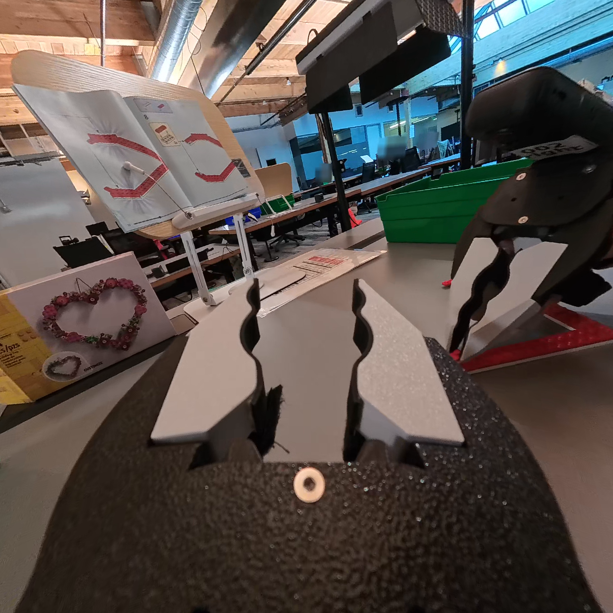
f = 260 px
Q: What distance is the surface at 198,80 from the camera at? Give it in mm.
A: 3806
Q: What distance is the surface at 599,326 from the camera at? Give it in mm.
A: 213
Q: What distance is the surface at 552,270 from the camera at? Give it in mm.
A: 169
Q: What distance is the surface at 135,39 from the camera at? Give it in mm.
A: 3294
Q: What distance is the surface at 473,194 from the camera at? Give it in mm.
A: 406
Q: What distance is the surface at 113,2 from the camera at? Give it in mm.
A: 3088
